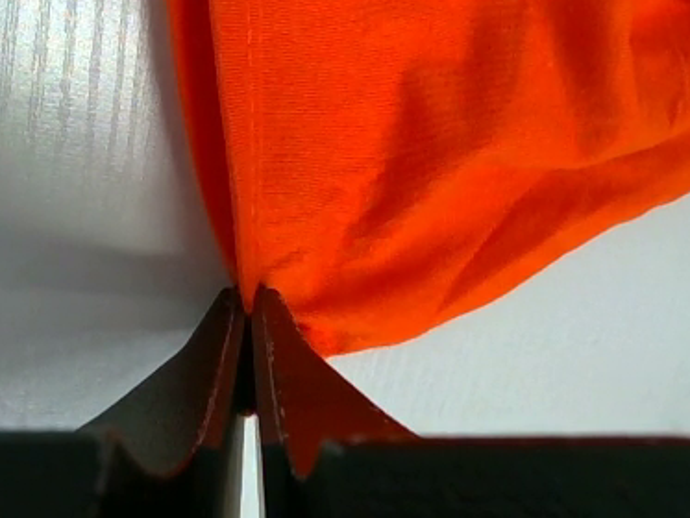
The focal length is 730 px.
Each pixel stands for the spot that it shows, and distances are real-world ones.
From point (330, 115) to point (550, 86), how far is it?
0.053 metres

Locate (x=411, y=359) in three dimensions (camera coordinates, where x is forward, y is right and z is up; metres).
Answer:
(0.191, 0.016, -0.026)

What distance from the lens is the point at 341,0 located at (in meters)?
0.136

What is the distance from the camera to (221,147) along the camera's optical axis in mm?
133

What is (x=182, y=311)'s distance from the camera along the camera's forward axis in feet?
0.472

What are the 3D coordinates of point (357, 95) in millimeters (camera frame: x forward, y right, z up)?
(145, 2, 33)

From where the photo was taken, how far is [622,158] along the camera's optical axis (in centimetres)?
19.7

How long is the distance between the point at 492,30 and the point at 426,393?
3.70 inches

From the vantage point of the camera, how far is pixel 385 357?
0.606 ft

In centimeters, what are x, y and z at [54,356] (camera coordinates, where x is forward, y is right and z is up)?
(13.1, -5.4, -1.8)

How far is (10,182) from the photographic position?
11.6 centimetres

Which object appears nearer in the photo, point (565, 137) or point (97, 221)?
point (97, 221)

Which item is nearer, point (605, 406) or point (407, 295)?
point (407, 295)

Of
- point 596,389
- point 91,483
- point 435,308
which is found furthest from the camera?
point 596,389

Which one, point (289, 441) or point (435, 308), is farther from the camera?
point (435, 308)

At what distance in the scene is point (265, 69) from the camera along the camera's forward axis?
0.434ft

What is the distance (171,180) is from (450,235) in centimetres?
6.9

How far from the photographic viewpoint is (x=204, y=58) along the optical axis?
12.5cm

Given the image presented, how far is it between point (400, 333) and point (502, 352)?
5.0cm

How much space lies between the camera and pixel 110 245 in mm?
130

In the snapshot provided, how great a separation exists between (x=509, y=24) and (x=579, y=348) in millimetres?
111

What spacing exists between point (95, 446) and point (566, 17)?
0.501 ft

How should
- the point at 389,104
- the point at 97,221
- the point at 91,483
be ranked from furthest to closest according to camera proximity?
the point at 389,104 → the point at 97,221 → the point at 91,483
